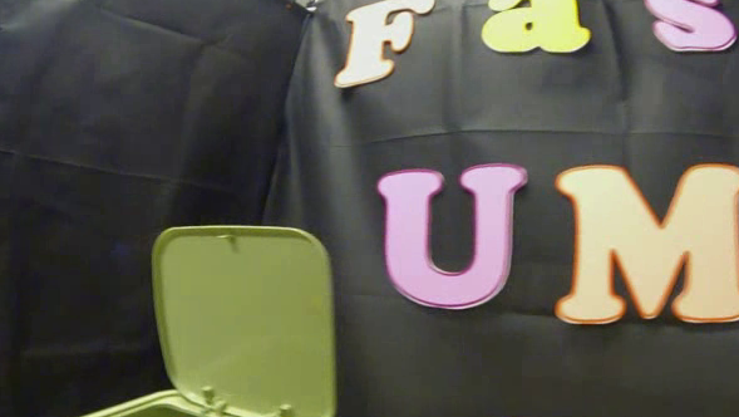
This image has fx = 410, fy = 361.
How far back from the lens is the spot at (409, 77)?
about 97.7 cm
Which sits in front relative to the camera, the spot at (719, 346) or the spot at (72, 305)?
the spot at (719, 346)
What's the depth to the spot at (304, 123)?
about 112.5 cm
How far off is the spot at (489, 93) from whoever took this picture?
about 84.6 cm
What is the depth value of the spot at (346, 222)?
about 93.6 cm
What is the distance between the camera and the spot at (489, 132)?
about 81.5 cm
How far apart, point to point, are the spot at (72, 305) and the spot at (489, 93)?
about 107.7 cm
